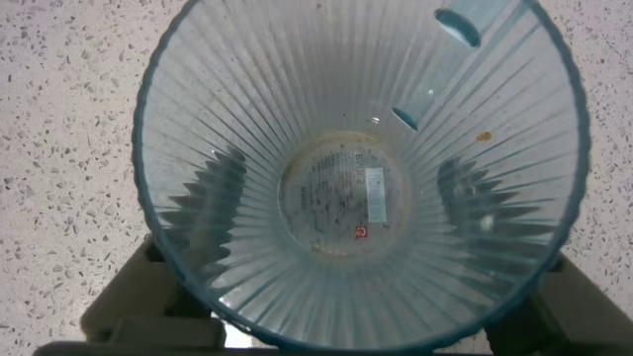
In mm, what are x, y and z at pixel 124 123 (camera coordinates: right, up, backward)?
(-97, 30, -163)

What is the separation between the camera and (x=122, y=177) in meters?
0.159

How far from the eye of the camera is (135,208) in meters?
0.157

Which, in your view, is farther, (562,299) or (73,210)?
(73,210)

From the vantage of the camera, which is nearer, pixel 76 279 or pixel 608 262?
pixel 76 279

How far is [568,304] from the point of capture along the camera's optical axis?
0.069 m

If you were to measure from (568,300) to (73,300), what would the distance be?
18.7 centimetres

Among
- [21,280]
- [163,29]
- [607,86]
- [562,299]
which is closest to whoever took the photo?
[562,299]

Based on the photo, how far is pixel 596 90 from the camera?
0.674ft

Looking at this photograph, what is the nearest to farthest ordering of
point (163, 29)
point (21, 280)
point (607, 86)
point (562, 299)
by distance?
point (562, 299)
point (21, 280)
point (163, 29)
point (607, 86)

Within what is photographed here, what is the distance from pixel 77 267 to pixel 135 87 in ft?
0.305

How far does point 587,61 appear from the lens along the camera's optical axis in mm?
208

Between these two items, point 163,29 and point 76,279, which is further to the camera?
point 163,29

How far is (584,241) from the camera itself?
18.7 cm

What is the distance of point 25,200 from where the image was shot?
0.151 m

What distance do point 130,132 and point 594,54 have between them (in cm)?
28.9

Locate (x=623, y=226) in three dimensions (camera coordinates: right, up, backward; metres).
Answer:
(0.187, -0.028, -0.192)

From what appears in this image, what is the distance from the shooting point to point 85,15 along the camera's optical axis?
16.9cm

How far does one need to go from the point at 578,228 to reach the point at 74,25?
0.304 metres

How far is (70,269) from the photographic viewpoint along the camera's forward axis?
0.149 meters

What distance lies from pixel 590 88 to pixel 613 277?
0.386 feet

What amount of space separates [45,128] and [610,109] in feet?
1.076

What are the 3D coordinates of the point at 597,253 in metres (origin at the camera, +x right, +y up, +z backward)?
(0.167, -0.043, -0.187)
